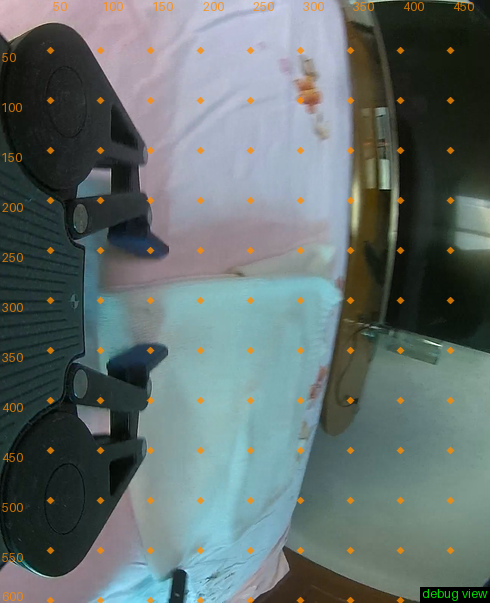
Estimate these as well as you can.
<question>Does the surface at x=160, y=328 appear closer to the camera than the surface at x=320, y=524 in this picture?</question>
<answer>Yes</answer>
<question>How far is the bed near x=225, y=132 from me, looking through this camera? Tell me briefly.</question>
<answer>6.7 inches or so.</answer>
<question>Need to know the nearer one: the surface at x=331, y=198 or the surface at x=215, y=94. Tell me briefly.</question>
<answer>The surface at x=215, y=94 is the nearer one.</answer>
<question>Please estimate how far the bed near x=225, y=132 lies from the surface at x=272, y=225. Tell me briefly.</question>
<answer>About 3.4 inches.</answer>
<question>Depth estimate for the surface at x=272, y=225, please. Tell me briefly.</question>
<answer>That's 9.0 inches.</answer>
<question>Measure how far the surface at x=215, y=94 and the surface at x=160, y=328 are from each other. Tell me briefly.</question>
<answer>The distance is about 6.3 inches.</answer>
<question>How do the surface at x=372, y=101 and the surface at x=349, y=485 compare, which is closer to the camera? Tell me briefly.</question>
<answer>The nearer one is the surface at x=372, y=101.</answer>
